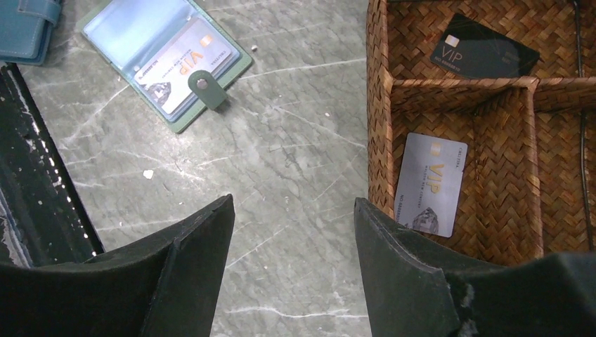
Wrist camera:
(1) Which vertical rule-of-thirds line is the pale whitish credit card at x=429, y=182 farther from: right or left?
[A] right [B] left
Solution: B
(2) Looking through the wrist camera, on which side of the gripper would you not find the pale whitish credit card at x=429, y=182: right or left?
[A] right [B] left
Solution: B
